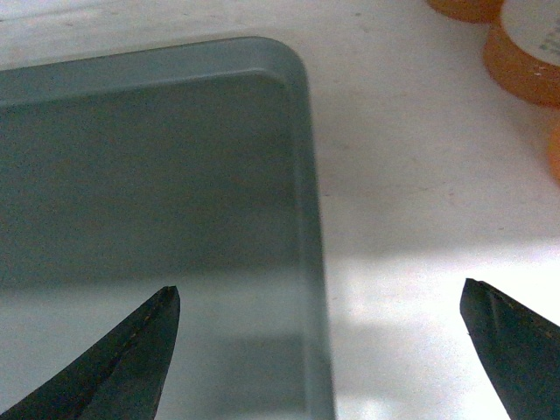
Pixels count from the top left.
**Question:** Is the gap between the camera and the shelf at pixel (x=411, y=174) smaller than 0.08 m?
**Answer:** nope

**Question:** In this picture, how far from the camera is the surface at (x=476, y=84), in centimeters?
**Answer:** Depth: 17.3 cm.

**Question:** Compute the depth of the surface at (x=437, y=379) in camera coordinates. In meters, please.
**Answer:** Estimated at 0.131 m.

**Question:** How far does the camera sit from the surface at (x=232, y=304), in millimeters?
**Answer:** The surface at (x=232, y=304) sits about 146 mm away.

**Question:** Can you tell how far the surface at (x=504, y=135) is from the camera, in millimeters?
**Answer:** Estimated at 158 mm.

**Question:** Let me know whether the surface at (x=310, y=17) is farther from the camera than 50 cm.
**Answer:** nope

